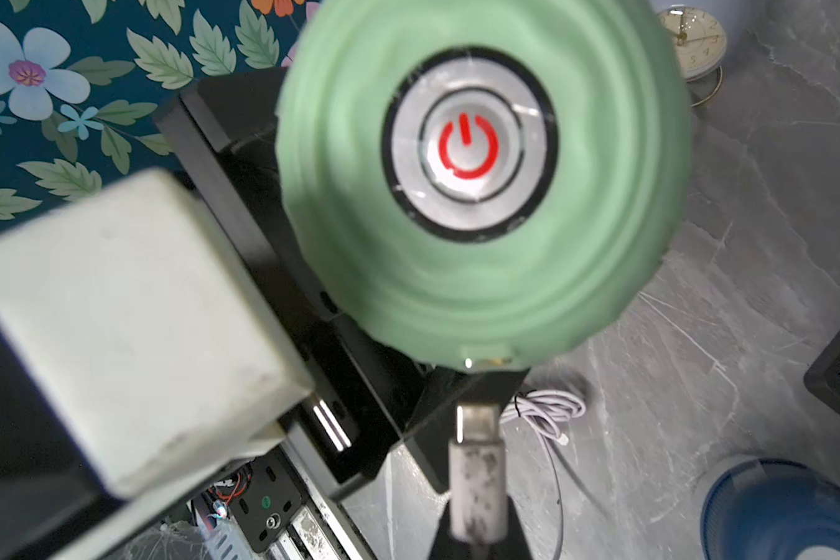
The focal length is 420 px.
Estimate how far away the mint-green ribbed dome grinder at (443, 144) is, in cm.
7.6
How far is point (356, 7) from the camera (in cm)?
7.2
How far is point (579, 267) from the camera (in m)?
0.074
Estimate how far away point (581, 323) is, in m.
0.078
